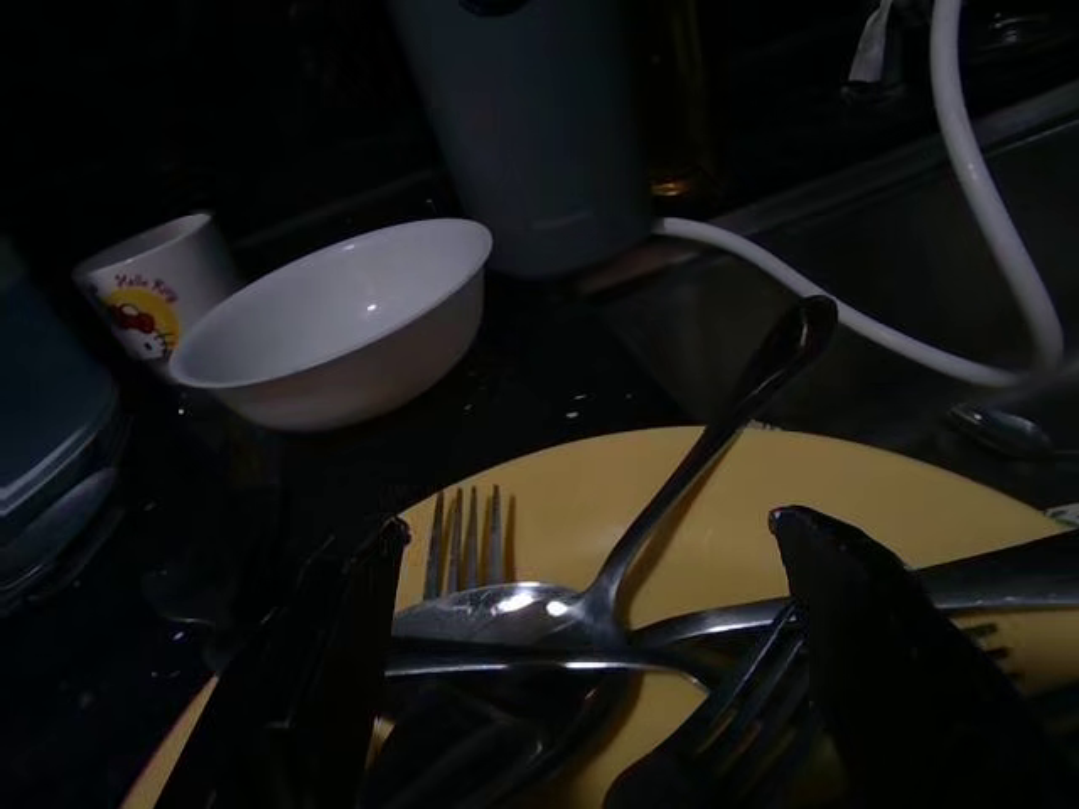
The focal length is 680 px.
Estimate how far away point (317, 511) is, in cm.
24.7
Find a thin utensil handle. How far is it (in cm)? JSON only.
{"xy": [796, 341], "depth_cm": 20.5}
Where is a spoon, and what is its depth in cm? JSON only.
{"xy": [523, 614], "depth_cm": 16.0}
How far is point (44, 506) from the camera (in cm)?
29.0
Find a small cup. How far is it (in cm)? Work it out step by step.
Position in the image: (155, 282)
Edges: (113, 330), (225, 246)
Size in pixels = sqrt((225 - 113)^2 + (330 - 246)^2) = 140 px
Real size ≈ 7.6 cm
Depth = focal length * real size / size in pixels = 680 * 7.6 / 140 = 36.9 cm
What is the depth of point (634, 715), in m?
0.15
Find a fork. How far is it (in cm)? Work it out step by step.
Position in the image: (462, 568)
Edges: (428, 545), (502, 539)
Size in pixels = sqrt((502 - 428)^2 + (545 - 539)^2) = 74 px
Real size ≈ 2.2 cm
Depth = focal length * real size / size in pixels = 680 * 2.2 / 74 = 20.2 cm
